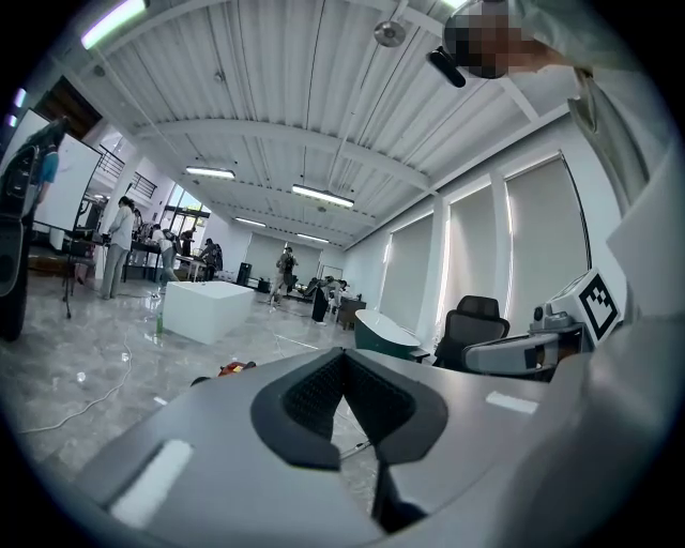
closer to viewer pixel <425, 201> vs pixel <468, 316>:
Pixel <468, 316>
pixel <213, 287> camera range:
2.02 m
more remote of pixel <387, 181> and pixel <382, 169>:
Pixel <387, 181>
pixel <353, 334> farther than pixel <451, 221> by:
1.46 m
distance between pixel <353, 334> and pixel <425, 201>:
3.13 m
